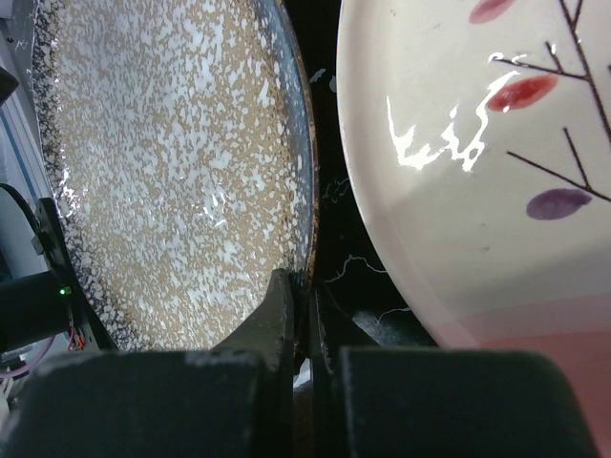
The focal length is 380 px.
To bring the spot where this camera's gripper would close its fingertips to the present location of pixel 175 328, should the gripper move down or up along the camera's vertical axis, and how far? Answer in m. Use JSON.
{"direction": "down", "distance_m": 0.040}

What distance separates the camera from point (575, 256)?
0.086m

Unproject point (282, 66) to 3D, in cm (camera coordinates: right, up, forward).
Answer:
(-0.9, 5.5, 12.3)

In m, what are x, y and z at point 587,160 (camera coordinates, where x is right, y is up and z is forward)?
(0.061, 0.016, 0.081)

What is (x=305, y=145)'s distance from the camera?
0.393 feet

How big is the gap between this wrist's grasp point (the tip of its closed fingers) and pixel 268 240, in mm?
23

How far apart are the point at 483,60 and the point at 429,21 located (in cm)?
1.8

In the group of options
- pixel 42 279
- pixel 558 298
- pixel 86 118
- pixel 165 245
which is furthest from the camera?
pixel 42 279

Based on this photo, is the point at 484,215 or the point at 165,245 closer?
the point at 484,215

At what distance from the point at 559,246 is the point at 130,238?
0.785 feet

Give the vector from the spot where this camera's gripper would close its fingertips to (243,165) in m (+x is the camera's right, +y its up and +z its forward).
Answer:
(-0.025, 0.047, 0.005)

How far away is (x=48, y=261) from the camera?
1.266ft

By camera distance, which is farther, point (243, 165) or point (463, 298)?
point (243, 165)

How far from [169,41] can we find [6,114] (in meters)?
0.366

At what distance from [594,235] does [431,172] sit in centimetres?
4.0

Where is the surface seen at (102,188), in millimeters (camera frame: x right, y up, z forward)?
(-144, 31, 259)

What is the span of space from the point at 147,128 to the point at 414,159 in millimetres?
154

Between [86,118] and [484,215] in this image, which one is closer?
[484,215]

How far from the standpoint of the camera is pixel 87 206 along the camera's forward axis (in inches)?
11.06

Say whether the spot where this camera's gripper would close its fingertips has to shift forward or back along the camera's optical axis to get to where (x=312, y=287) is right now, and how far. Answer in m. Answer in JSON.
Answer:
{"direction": "back", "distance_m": 0.028}

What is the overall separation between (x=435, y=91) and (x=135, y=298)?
238mm

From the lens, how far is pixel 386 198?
112 mm

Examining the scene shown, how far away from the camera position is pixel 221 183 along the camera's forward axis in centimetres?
16.8

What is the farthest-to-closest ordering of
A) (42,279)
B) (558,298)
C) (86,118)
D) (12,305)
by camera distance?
(42,279) > (12,305) > (86,118) > (558,298)

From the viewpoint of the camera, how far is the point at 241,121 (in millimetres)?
150

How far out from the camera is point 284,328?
8.8cm

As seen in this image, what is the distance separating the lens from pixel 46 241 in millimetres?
372
